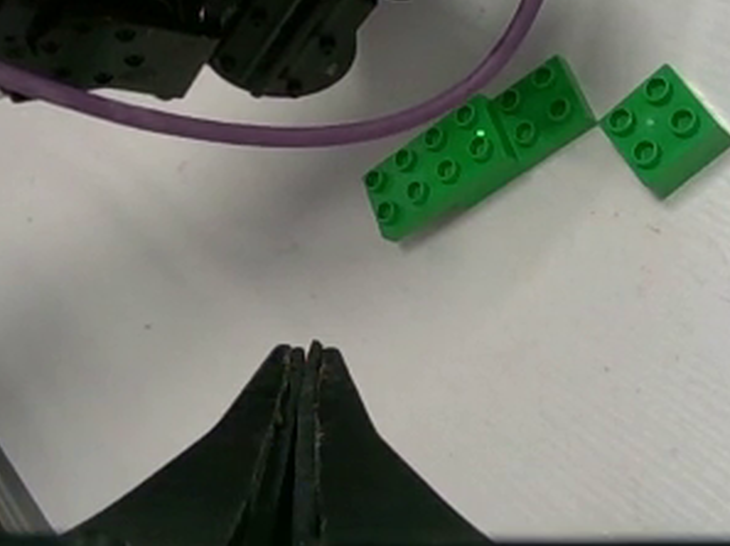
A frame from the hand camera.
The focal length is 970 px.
(1) Using pixel coordinates with the origin at the top-left corner, does the small green lego seen at (662, 129) have a larger x value than the green brick seen at (541, 111)?
Solution: Yes.
(2) Going left to right through the image, is the small green lego seen at (662, 129) the first of the small green lego seen at (662, 129) and the longer green lego seen at (478, 148) you would count?
Solution: No.
